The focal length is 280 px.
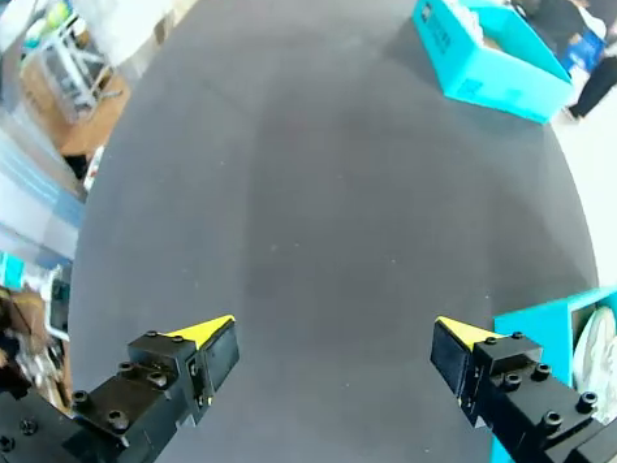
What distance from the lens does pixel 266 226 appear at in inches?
13.79

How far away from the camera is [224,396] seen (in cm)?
28.2

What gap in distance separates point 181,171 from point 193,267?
0.150 metres

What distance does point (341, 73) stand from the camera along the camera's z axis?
0.448m

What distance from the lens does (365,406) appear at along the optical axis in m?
0.278

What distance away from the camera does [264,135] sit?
39.7cm

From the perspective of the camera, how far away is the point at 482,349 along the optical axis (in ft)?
0.226

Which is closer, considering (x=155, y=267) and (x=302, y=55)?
(x=155, y=267)

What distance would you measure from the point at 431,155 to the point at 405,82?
6.89 inches

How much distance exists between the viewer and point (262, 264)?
335 millimetres

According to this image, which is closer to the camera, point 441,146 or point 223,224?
point 223,224

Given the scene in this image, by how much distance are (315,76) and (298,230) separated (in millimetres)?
298

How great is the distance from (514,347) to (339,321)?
26.1 cm

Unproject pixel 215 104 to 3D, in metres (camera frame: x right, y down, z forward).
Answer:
(-0.166, -0.216, 0.420)

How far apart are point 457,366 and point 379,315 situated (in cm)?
24.0

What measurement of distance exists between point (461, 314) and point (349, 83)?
41.9cm

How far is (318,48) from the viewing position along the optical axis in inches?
18.66

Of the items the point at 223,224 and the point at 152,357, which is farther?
the point at 223,224

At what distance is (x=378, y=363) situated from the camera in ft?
0.971

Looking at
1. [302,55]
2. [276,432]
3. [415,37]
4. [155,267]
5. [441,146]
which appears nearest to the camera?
[276,432]

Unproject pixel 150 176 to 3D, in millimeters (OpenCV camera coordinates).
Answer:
(-251, -84, 375)

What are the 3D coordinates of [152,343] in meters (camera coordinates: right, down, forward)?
(-0.053, 0.038, 0.076)

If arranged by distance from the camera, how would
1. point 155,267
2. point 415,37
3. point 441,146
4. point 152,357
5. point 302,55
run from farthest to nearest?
1. point 415,37
2. point 302,55
3. point 441,146
4. point 155,267
5. point 152,357
